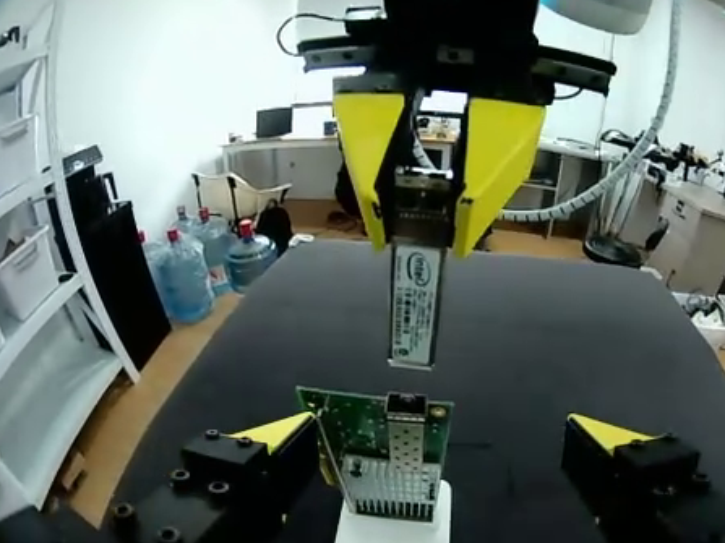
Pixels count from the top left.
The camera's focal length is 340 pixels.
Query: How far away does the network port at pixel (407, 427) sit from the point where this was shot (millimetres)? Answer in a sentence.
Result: The distance between the lens and the network port at pixel (407, 427) is 133 millimetres.
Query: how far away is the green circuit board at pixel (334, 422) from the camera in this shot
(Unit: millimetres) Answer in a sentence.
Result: Looking through the camera, the green circuit board at pixel (334, 422) is about 142 millimetres away.
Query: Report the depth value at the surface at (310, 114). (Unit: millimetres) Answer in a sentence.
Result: Along the camera's viewing axis, the surface at (310, 114) is 2829 millimetres out.
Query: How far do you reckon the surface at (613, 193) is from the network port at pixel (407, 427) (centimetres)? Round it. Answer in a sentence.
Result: The Euclidean distance from the surface at (613, 193) to the network port at pixel (407, 427) measures 260 centimetres.
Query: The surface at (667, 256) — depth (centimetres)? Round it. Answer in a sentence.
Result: The camera is separated from the surface at (667, 256) by 133 centimetres.
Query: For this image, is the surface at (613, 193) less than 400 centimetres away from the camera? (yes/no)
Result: Yes
